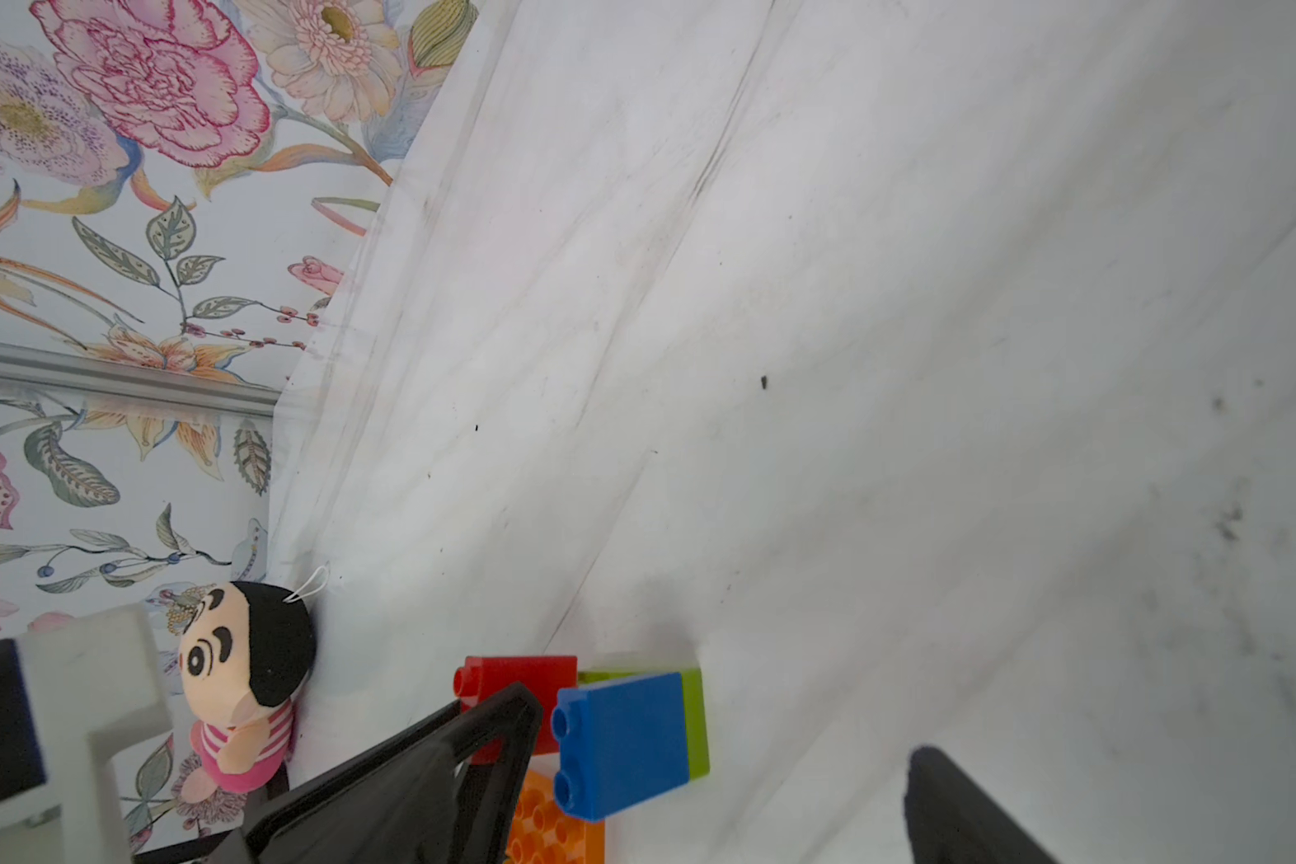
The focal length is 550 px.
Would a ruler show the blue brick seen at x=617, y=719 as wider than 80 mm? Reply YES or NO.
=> NO.
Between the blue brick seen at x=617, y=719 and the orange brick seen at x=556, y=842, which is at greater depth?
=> It's the orange brick.
